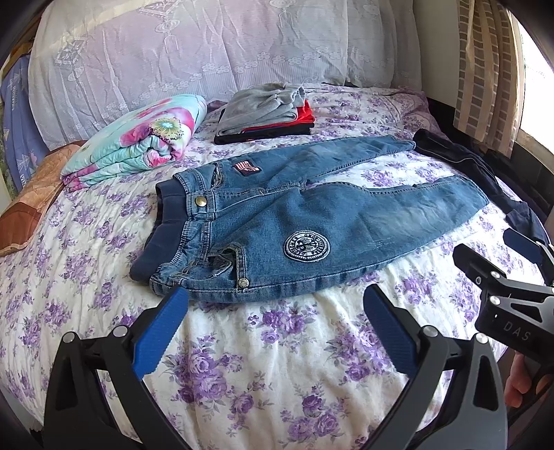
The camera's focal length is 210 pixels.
[INFO] lens-to-point (229, 173) distance: 37.8 cm
[INFO] foreground pick, point (211, 291) vs point (338, 394): point (338, 394)
[INFO] depth of point (392, 71): 66.8 cm
[INFO] distance camera to point (249, 387): 14.3 cm
